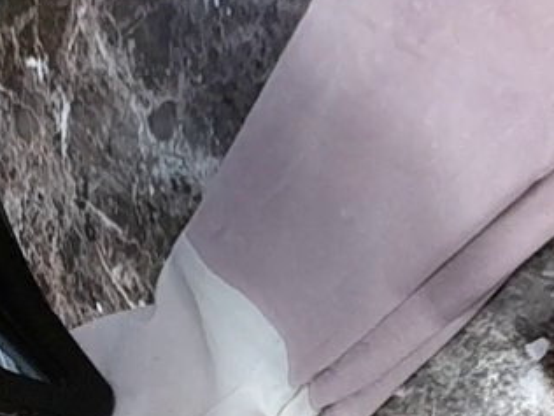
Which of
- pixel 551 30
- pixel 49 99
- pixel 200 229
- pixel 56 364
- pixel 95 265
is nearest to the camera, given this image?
pixel 551 30

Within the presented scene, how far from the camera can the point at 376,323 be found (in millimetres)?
146

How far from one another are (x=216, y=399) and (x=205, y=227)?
0.05 m

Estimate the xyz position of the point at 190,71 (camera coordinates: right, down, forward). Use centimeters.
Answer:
(-3.1, -4.9, 21.0)

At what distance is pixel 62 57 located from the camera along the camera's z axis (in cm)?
27.7

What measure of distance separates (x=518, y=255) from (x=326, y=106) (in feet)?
0.21

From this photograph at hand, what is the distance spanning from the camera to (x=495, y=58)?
0.12 meters

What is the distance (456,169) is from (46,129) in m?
0.22

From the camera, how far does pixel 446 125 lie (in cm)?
13.4

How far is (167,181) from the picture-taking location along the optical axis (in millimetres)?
218

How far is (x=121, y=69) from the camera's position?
0.786 feet

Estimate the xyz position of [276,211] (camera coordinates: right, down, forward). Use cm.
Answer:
(0.0, 0.1, 16.9)

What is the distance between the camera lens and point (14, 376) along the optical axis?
146 millimetres

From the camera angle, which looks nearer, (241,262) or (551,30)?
(551,30)

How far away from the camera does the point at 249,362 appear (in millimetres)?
177

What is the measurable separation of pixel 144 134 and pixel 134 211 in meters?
0.03

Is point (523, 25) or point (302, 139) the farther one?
point (302, 139)

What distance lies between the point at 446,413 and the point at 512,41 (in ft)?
0.30

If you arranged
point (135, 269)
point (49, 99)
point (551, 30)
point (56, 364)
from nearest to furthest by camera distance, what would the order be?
point (551, 30)
point (56, 364)
point (135, 269)
point (49, 99)

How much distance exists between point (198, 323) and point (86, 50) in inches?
5.70

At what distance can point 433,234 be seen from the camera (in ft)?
0.44

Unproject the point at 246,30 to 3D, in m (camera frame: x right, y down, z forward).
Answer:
(-0.010, -0.058, 0.191)

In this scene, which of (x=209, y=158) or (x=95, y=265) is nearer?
(x=209, y=158)
